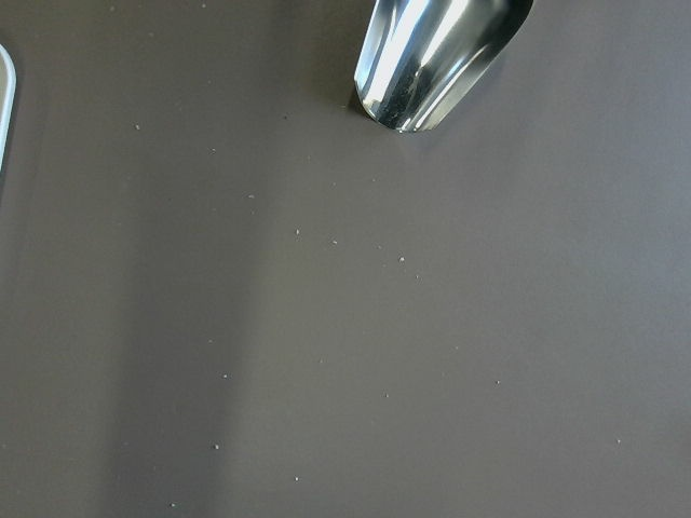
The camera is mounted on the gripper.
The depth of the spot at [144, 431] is 14.9 in.
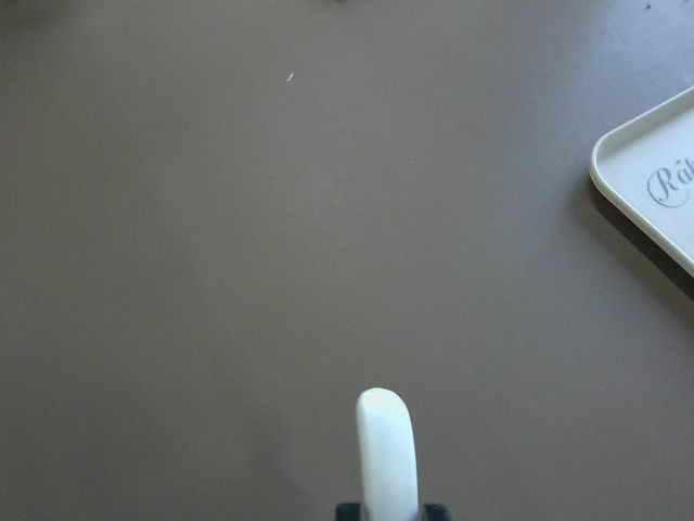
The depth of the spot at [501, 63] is 15.2 in.
